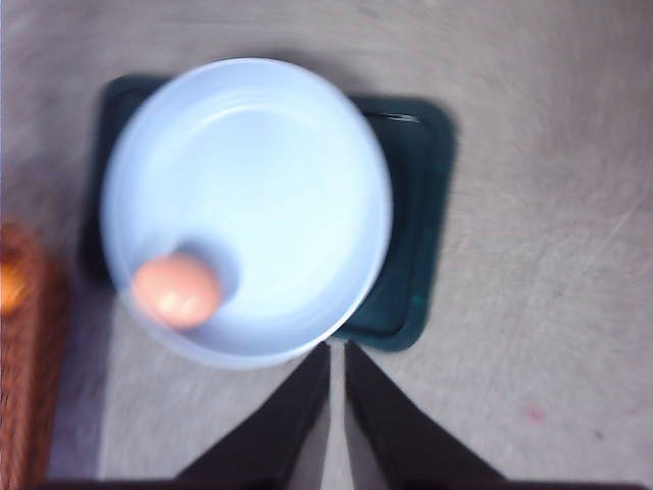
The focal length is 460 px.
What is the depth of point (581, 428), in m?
0.275
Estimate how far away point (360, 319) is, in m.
0.305
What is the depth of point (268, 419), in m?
0.082
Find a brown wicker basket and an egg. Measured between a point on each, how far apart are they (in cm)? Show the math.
Brown wicker basket: pixel (33, 331), depth ≈ 30.6 cm
Egg: pixel (176, 288), depth ≈ 29.4 cm
Difference in the image plane ≈ 10.2 cm
Depth difference = 30.6 - 29.4 = 1.2 cm
Straight-line distance = √(difference in the image plane² + depth difference²) = √(10.2² + 1.2²) = 10.3 cm
